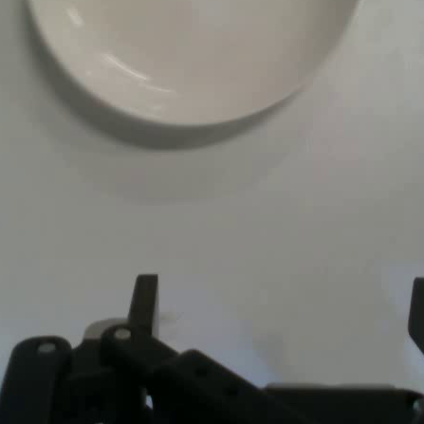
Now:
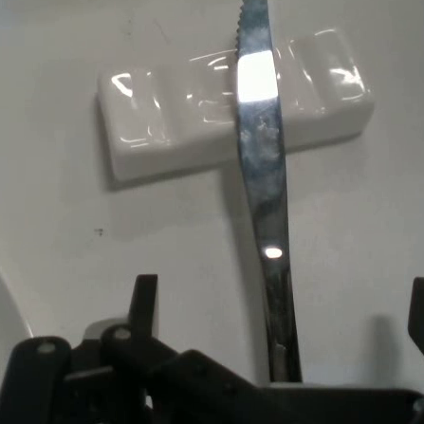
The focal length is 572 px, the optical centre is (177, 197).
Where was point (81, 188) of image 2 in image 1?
out of view
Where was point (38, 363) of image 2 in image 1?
on the gripper
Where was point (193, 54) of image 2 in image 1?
out of view
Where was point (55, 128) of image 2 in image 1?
out of view
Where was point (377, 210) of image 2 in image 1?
out of view
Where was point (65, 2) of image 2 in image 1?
out of view
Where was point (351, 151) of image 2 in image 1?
out of view
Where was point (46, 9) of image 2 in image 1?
out of view
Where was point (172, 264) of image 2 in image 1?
out of view
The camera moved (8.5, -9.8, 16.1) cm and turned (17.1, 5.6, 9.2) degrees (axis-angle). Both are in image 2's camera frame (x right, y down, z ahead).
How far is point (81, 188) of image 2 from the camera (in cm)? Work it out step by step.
Same point in image 1: out of view, so can't triangulate
Estimated depth ≈ 23.5 cm
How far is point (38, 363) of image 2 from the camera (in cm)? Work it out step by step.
Same point in image 1: it moves with the camera, so can't triangulate
Estimated depth ≈ 11.4 cm
